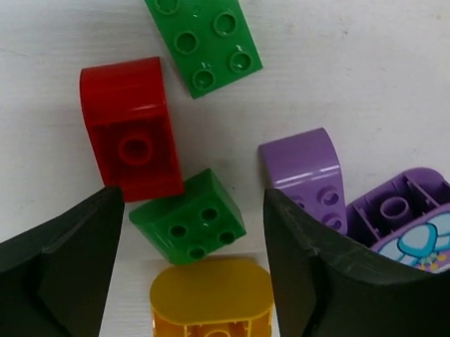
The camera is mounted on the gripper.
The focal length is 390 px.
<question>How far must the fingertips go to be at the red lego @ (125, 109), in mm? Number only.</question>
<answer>41</answer>
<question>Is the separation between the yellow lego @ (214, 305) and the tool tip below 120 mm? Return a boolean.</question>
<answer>True</answer>
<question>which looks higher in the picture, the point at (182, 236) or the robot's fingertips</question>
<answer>The robot's fingertips</answer>
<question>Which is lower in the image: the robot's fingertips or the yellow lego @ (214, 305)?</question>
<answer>The yellow lego @ (214, 305)</answer>
